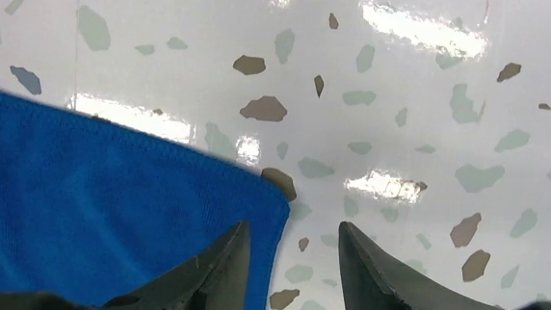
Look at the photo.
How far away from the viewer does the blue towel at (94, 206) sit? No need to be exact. It's roughly 20 cm from the lens.
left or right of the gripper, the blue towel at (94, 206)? Left, no doubt.
